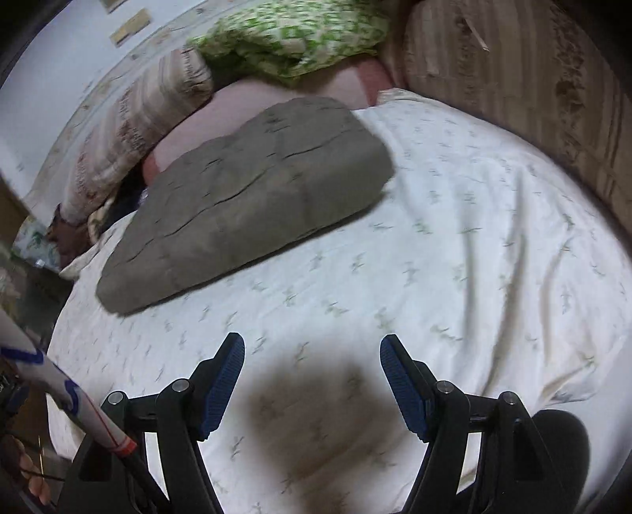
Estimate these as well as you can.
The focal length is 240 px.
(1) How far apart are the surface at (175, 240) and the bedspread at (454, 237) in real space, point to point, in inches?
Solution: My estimate is 12.5 inches.
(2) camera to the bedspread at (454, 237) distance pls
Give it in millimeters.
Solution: Close to 210 millimeters.
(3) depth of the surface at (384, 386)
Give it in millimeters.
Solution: Somewhere near 165 millimeters.
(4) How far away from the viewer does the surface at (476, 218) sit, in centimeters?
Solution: About 20.7 centimeters.
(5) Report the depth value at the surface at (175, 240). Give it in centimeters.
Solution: Depth: 26.7 centimeters.
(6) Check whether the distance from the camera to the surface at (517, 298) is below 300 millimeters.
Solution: Yes.
